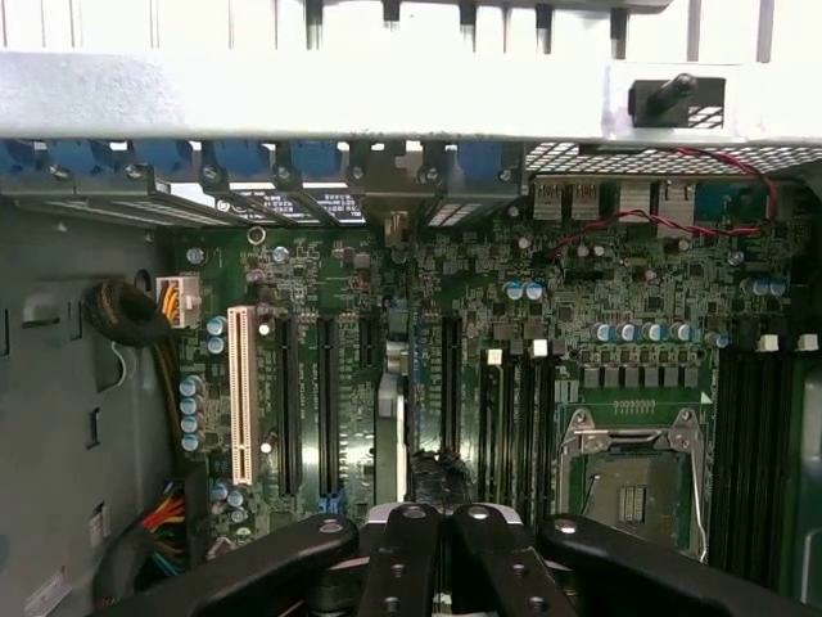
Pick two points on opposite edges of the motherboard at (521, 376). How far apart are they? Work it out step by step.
True span ≈ 27.4 cm
Opposite edges: (182, 367), (720, 382)
Span in pixels = √((720 - 182)² + (382 - 367)²) = 538 px
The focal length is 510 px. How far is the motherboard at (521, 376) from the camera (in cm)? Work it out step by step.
Depth = focal length · true span / span in pixels = 510 · 27.4 / 538 = 26.0 cm
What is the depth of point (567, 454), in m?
0.26
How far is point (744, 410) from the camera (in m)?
0.26
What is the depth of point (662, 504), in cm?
26.3
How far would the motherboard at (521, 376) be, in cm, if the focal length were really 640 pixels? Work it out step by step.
Depth = focal length · true span / span in pixels = 640 · 27.4 / 538 = 32.6 cm
